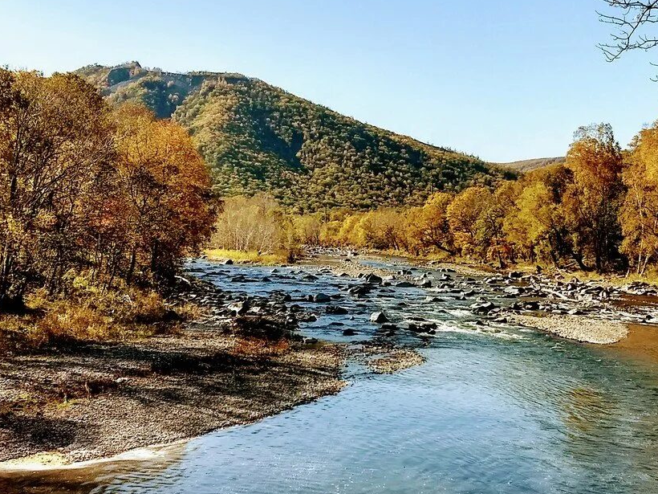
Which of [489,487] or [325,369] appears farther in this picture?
[325,369]

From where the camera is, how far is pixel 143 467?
14444 mm

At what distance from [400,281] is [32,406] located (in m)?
47.7

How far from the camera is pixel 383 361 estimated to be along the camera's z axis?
1073 inches

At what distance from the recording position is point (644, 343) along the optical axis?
103 ft

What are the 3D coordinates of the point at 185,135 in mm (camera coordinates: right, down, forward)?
(-12170, -9553, 52832)

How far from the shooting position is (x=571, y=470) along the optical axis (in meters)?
14.8

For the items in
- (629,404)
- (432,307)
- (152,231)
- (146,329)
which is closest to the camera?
(629,404)

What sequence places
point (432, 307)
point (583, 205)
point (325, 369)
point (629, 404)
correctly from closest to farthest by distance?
point (629, 404) < point (325, 369) < point (432, 307) < point (583, 205)

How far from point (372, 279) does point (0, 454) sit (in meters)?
48.8

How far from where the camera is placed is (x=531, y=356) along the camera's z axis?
2857 centimetres

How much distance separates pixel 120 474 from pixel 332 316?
84.7 ft

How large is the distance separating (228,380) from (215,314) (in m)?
15.2

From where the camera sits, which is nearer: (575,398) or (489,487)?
(489,487)

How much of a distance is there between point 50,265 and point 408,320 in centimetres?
2076

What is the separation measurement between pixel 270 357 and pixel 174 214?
16.7m

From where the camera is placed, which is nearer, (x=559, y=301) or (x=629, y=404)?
(x=629, y=404)

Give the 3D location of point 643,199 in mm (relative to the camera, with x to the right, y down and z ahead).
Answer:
(33815, -5053, 63921)

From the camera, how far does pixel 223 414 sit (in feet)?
61.6

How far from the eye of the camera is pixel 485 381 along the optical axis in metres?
24.0

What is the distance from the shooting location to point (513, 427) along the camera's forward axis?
1827 centimetres

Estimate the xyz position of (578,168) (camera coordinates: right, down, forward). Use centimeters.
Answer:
(3155, -991, 7566)

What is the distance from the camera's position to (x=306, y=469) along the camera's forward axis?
1466 cm
